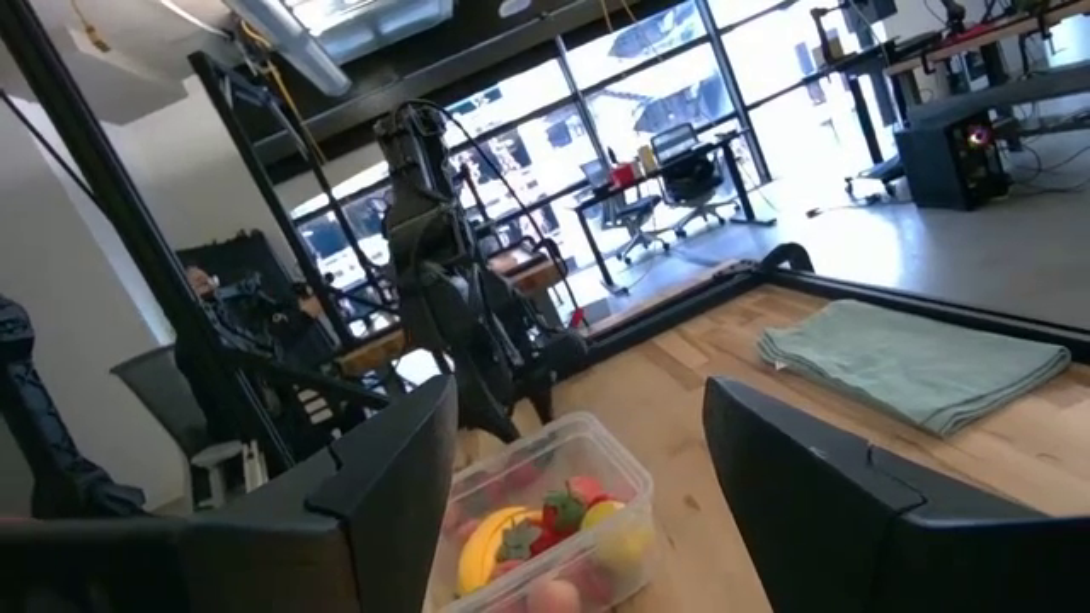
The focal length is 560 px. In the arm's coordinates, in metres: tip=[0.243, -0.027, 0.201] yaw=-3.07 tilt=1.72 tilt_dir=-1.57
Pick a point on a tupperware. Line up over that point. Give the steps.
Tupperware: at (545, 509)
Where the gripper would land: below the image
Offset right in the image: about -0.086 m
Offset up in the image: about 0.275 m
Image right, in the arm's axes = (cos(yaw), sin(yaw)) = (cos(-3.07), sin(-3.07)) = (-0.997, -0.072)
Image up, in the arm's axes = (-sin(yaw), cos(yaw)) = (0.072, -0.997)
Move = offset right * image right + offset up * image up = -0.086 * (-0.997, -0.072) + 0.275 * (0.072, -0.997) = (0.106, -0.268) m
Target = tip + move = (0.243, -0.027) + (0.106, -0.268) = (0.349, -0.295) m
Distance to move = sqrt(0.106^2 + (-0.268)^2) = 0.288 m
Lined up to begin with (within 0.02 m)? 0.288 >= 0.02, so no
